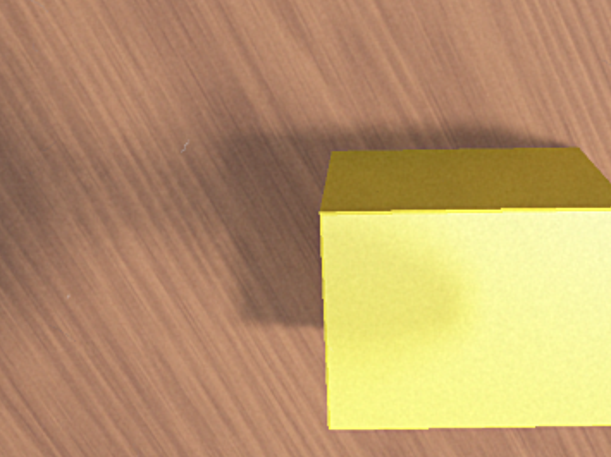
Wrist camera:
distance camera to pixel (133, 69) (inches)	9.5
the block at (472, 289) depth value (inches)	7.7
pixel (117, 212) camera distance (inches)	10.1
Euclidean pixel (126, 444)–pixel (131, 358) (inches)	1.2
pixel (131, 358) depth (inches)	10.7
which nearer pixel (126, 444) vs pixel (601, 390)	pixel (601, 390)
measured depth of pixel (229, 414) (inches)	10.8
pixel (195, 310) range from camera (inches)	10.4
